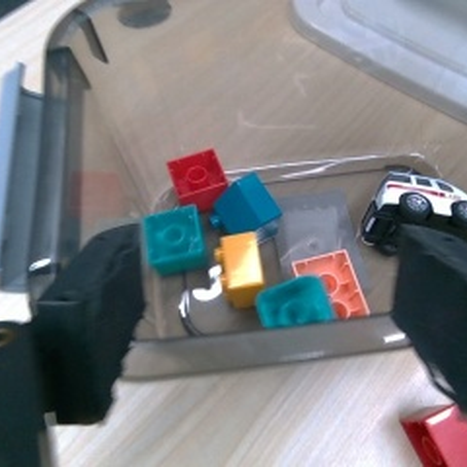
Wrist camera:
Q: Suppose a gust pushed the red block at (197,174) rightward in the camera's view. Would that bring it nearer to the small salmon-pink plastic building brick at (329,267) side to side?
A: Yes.
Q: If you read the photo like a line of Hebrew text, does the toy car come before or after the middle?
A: Before.
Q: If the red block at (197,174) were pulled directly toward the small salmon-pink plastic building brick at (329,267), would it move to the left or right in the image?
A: Right.
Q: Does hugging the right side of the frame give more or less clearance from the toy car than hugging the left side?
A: Less.
